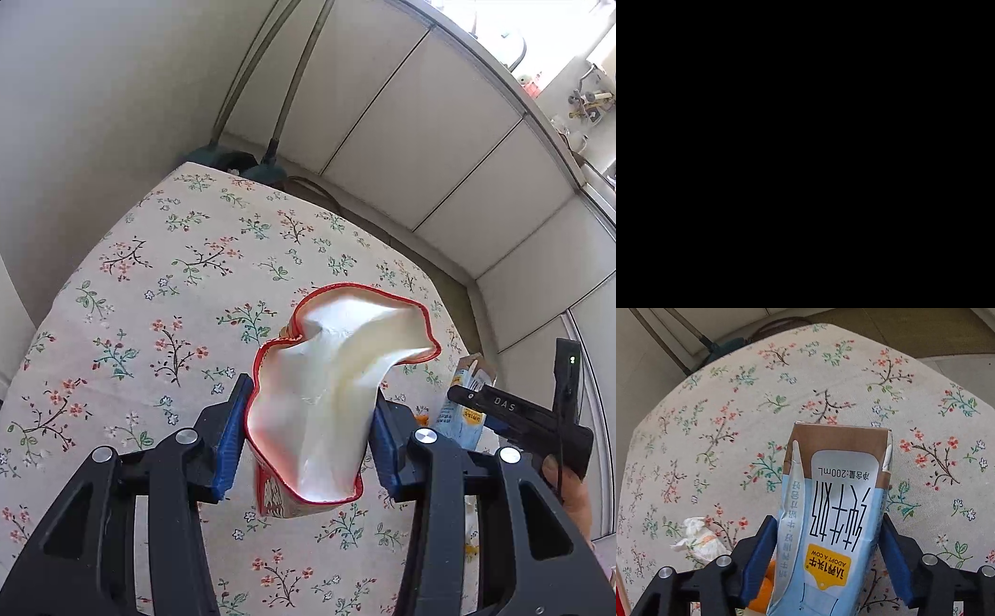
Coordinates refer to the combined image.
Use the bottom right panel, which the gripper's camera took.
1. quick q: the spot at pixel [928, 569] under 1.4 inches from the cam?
No.
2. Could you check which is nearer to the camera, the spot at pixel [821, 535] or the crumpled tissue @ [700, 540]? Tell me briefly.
Looks like the spot at pixel [821, 535].
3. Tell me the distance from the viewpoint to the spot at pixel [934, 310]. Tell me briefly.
21.7 inches, roughly.
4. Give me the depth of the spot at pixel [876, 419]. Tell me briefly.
7.1 inches or so.
